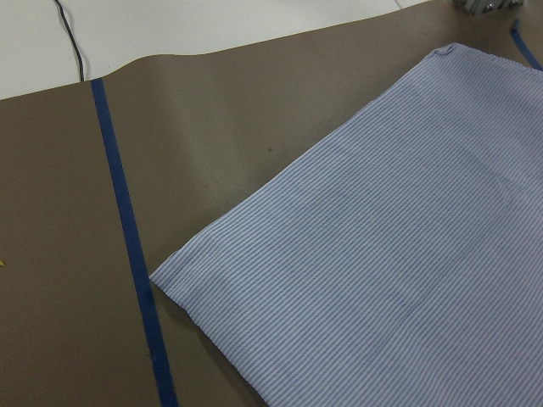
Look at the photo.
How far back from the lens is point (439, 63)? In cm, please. Around 37.0cm.
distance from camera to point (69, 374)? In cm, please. Around 24.3cm.
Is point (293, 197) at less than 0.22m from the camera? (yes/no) No.
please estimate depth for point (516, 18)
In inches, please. Around 15.8in.
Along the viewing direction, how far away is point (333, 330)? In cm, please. Around 25.9cm.
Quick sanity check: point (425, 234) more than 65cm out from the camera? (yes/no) No.
